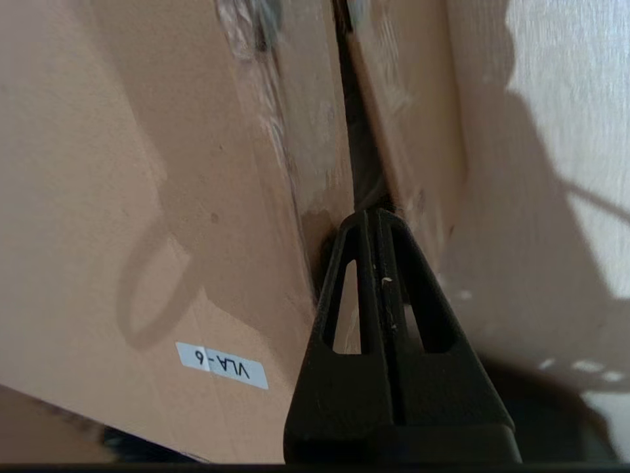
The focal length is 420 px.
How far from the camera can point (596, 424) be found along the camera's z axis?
1.420 feet

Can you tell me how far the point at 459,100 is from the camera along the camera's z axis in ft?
0.862

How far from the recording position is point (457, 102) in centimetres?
25.6

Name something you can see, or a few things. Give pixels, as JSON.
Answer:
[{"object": "box wall", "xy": [414, 131]}]

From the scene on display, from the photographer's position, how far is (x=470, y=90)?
0.840 feet

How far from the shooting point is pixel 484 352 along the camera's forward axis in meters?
0.409

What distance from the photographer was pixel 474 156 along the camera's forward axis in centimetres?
28.4
